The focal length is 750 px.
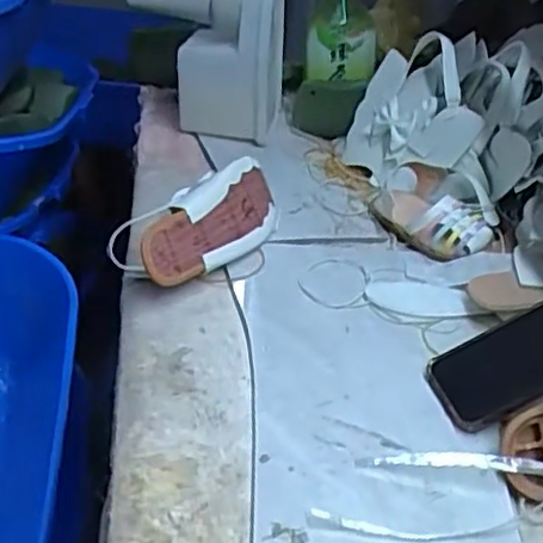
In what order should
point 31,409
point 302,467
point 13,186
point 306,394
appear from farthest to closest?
point 13,186 > point 31,409 > point 306,394 > point 302,467

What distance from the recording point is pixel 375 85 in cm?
88.2

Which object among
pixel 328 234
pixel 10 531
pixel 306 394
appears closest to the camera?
pixel 306 394

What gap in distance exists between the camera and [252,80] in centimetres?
86.8

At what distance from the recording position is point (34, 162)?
116.4 cm

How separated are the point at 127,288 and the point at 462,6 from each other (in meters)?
0.65

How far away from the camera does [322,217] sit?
79.7cm

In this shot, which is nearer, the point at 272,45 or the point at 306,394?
the point at 306,394

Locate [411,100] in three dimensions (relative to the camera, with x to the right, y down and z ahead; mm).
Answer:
(156, -192, 833)

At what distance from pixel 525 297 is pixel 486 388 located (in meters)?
0.12

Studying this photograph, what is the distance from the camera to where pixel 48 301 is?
0.96m

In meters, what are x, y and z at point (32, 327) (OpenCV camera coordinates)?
(-0.310, 0.072, 0.974)

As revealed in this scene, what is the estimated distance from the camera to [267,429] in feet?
1.83

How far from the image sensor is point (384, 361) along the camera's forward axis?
624mm

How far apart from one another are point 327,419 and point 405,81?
456 mm

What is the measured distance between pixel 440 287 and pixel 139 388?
0.981 feet

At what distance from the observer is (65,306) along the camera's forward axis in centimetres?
96.5

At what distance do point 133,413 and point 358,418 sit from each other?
0.17m

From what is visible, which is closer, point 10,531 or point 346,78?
point 10,531

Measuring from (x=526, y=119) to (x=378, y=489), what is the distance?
40.1 cm

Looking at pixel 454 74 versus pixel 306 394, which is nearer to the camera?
pixel 306 394

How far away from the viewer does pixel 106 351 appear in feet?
4.74

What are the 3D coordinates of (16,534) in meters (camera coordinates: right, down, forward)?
(-0.286, 0.293, 0.850)
